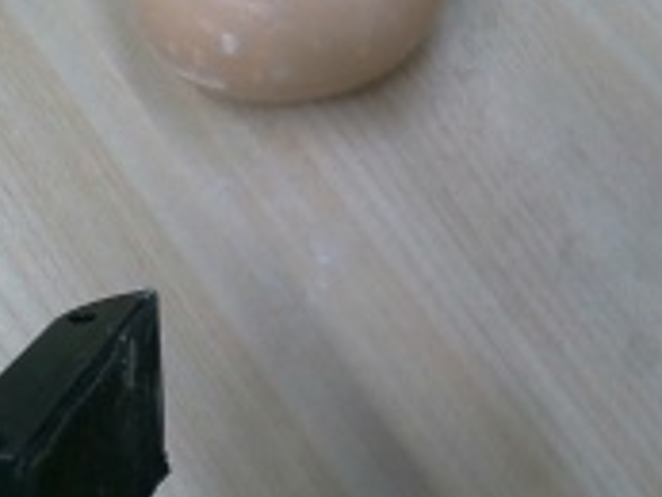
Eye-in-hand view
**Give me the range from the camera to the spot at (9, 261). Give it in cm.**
14.4 cm

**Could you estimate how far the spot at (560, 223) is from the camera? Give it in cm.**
14.3 cm

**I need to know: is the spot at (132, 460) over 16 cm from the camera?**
No

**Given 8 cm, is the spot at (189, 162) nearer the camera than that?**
No

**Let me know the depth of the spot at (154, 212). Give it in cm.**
14.5 cm

